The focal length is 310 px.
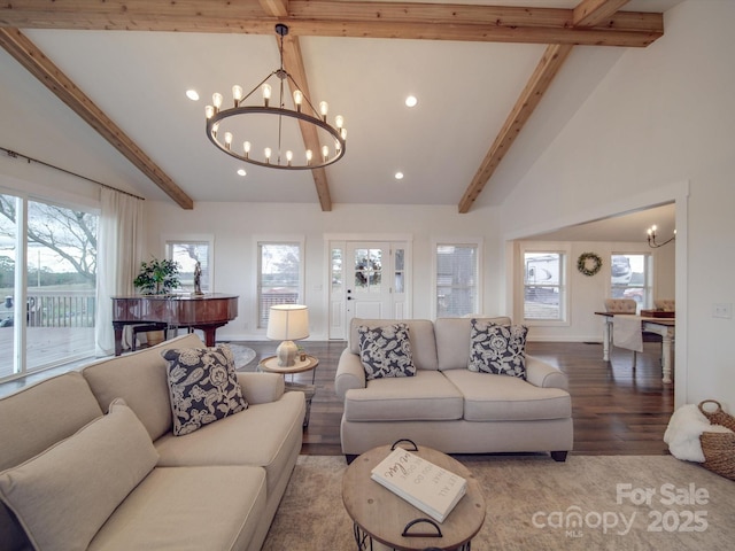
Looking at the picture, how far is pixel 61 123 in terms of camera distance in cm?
399

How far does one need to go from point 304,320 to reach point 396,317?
12.1ft

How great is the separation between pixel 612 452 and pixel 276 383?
8.40 ft

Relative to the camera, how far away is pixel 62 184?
13.7 ft

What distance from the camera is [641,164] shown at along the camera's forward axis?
2938 millimetres

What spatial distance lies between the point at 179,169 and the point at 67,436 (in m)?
4.84

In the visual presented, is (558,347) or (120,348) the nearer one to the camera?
(120,348)

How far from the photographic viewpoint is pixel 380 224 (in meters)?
6.09

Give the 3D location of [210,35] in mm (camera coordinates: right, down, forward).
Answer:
(-1554, -2384, 3039)

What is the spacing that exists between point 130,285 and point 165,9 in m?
4.29

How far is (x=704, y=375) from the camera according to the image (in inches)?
95.0

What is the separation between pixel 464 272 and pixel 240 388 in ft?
17.0

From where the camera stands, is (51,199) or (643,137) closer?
(643,137)

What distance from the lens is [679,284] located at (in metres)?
2.60

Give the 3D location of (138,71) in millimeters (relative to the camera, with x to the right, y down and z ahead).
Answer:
(-2543, -2263, 3404)

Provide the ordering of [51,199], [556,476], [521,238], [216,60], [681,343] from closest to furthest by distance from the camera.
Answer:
[556,476] → [681,343] → [216,60] → [51,199] → [521,238]

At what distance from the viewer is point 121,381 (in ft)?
5.11

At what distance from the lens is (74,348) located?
4516 millimetres

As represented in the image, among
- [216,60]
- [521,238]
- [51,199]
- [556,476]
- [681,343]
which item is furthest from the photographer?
[521,238]

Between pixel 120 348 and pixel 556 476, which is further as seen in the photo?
pixel 120 348

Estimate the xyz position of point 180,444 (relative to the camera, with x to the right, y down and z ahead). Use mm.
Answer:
(-951, 863, 1562)

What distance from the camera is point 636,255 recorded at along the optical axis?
19.7ft

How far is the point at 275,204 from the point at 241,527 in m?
5.58
